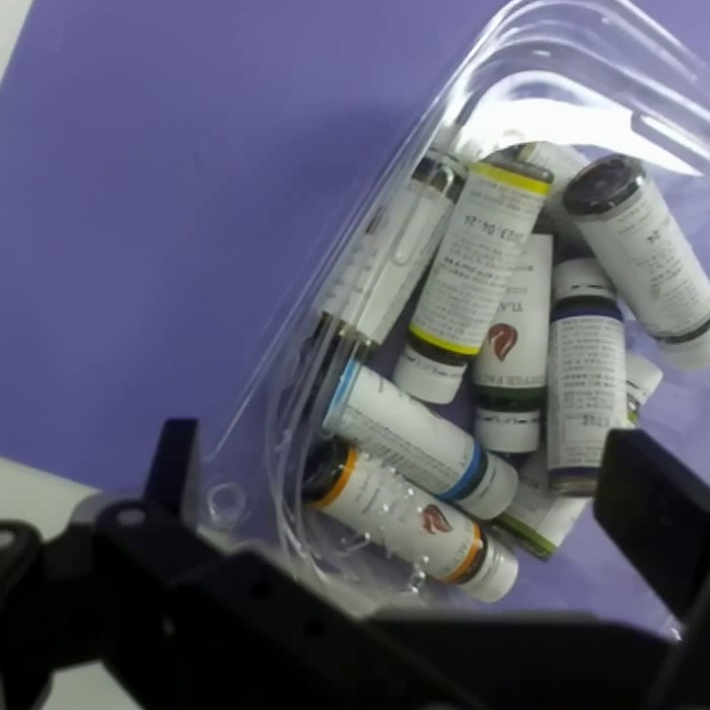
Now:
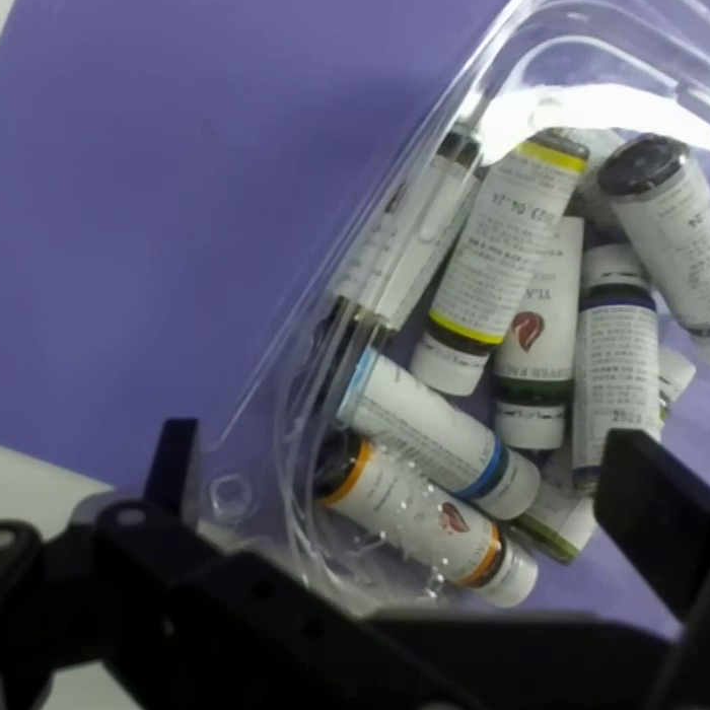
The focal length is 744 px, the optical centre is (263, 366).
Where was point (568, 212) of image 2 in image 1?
[536, 230]
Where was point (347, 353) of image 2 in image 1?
[331, 367]
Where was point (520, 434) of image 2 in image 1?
[499, 438]
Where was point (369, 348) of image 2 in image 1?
[352, 361]
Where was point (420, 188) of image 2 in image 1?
[397, 210]
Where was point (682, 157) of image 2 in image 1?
[639, 179]
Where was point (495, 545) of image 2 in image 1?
[477, 543]
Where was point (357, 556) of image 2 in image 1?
[344, 555]
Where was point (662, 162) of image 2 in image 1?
[620, 184]
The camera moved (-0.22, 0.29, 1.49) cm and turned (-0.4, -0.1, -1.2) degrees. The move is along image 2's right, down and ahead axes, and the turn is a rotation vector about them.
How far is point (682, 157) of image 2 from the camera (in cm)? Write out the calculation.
Match in image 1: (639, 179)
Lens distortion: small
Corrected for the turn = (639, 179) rotated by (0.4, 0.1, 1.2) degrees = (645, 181)
Shift in x = 645 − 682 = -37 px
Pixels from centre = 645 − 263 = 382 px
Depth = (focal length × move right − pixels from centre × move ahead) ÷ shift = (744 × (-0.22) − 382 × 1.49) ÷ (-37) = (-163.68 − 569.18) ÷ (-37) = -732.86 ÷ (-37) = 19.8 cm
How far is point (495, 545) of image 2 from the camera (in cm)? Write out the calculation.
Match in image 1: (477, 543)
Lens distortion: small
Corrected for the turn = (477, 543) rotated by (0.4, 0.1, 1.2) degrees = (474, 542)
Shift in x = 474 − 495 = -21 px
Pixels from centre = 474 − 263 = 211 px
Depth = (focal length × move right − pixels from centre × move ahead) ÷ shift = (744 × (-0.22) − 211 × 1.49) ÷ (-21) = (-163.68 − 314.39) ÷ (-21) = -478.07 ÷ (-21) = 22.8 cm
